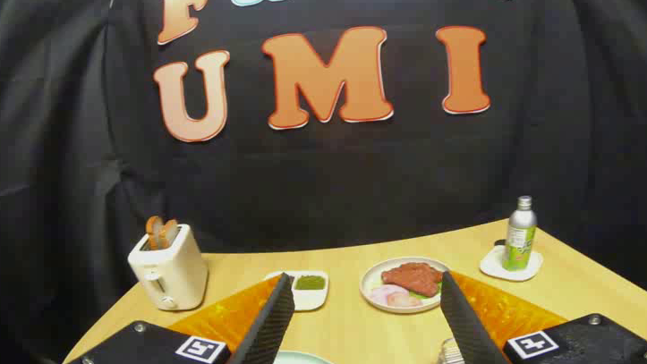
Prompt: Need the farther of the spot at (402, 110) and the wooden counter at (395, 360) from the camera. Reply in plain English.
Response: That's the spot at (402, 110).

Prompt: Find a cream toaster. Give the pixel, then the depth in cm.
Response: (169, 264), 52.3 cm

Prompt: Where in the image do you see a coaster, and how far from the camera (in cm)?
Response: (495, 266), 54.7 cm

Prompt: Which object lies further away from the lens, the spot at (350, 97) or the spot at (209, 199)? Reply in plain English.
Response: It would be the spot at (209, 199).

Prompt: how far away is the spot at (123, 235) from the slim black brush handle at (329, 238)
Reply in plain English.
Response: I can't find the slim black brush handle in this picture.

